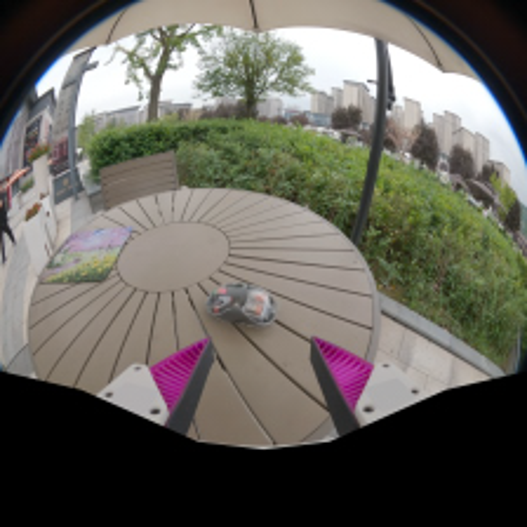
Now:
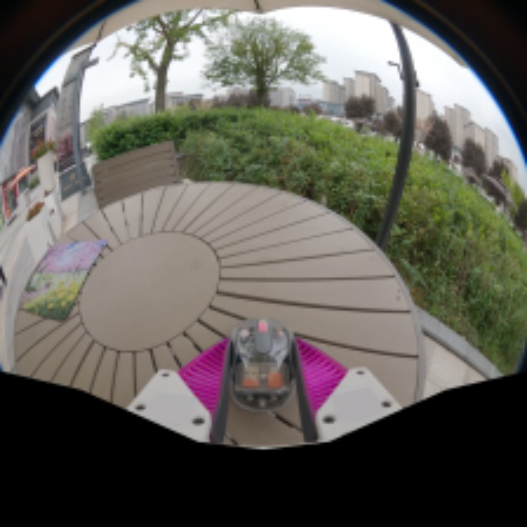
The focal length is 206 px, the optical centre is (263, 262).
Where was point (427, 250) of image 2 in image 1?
[403, 250]
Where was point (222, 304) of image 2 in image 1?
[234, 262]
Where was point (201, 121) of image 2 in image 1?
[192, 131]
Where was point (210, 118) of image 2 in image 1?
[201, 130]
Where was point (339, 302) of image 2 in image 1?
[312, 262]
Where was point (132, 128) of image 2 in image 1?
[127, 136]
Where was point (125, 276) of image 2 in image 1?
[157, 249]
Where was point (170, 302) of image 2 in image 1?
[197, 261]
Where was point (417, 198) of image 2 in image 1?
[393, 203]
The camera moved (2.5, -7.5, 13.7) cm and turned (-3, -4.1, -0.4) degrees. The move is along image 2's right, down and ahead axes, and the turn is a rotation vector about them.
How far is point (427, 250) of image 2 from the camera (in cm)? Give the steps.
Same point in image 1: (403, 250)
Lens distortion: too large to triangulate
Estimated depth ≈ 119.4 cm
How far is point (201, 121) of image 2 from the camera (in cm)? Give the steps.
Same point in image 1: (192, 131)
Lens distortion: too large to triangulate
Estimated depth ≈ 309.2 cm
